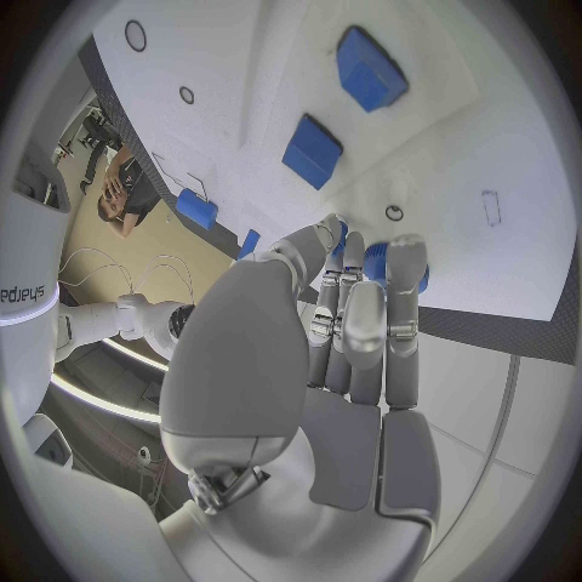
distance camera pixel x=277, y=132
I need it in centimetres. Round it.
7 cm.
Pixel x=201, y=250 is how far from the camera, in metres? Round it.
1.78 m.
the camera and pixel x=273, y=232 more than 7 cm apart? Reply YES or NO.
YES.
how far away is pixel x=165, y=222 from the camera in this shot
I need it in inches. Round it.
63 in.
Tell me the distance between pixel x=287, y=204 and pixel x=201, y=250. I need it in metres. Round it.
2.01 m.
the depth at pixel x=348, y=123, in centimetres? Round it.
5 cm.
